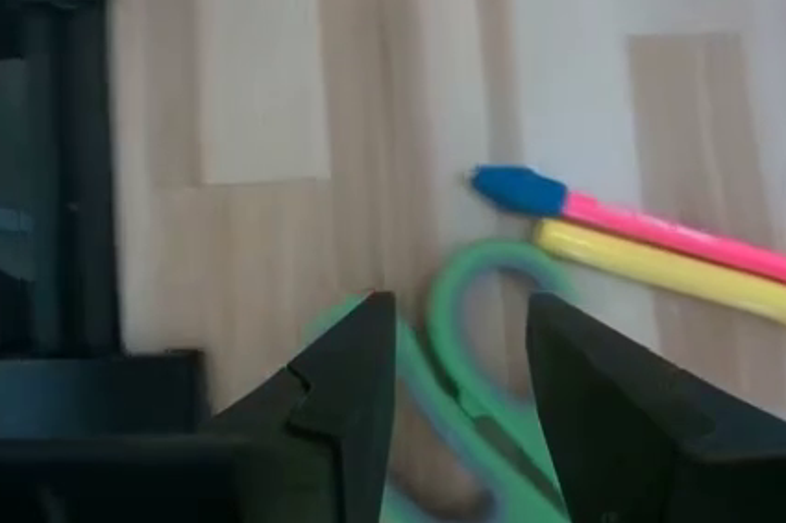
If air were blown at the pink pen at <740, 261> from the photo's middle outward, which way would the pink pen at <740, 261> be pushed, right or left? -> right
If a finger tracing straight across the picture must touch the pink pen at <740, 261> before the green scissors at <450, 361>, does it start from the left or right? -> right
